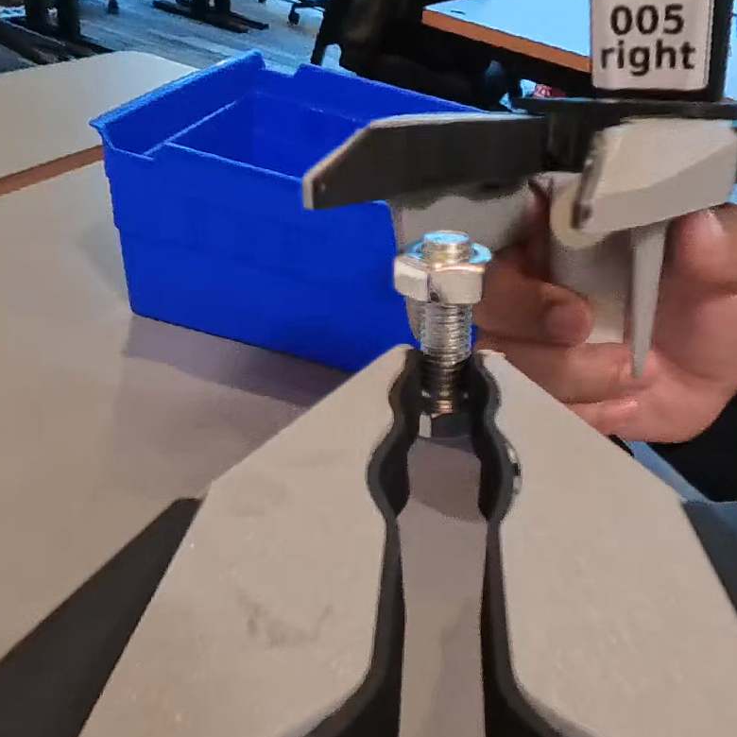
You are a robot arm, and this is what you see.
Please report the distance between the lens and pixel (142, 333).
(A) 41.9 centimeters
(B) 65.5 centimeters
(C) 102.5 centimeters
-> (A) 41.9 centimeters
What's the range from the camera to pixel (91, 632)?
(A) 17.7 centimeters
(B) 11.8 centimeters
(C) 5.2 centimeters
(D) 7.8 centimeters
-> (D) 7.8 centimeters
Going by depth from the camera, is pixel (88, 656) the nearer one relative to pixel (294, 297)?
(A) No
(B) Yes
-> (B) Yes
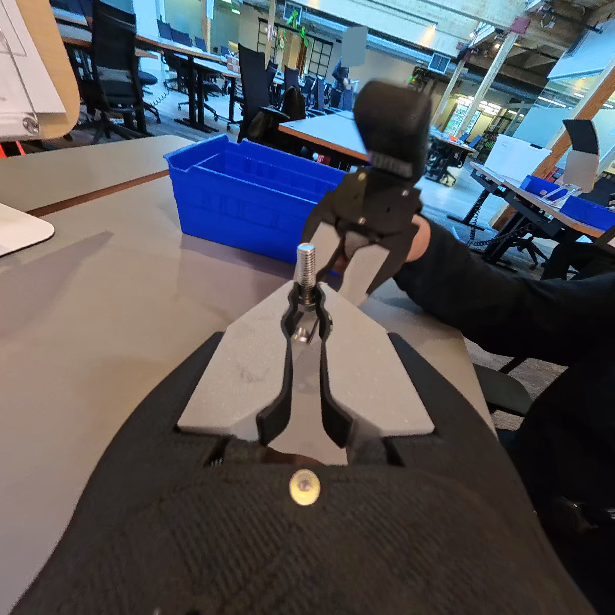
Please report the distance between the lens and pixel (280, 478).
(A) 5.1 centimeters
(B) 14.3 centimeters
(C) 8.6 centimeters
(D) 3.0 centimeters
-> (A) 5.1 centimeters
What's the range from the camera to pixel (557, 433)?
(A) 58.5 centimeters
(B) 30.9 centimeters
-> (B) 30.9 centimeters
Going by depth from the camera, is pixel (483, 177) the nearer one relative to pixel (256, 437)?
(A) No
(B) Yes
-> (A) No
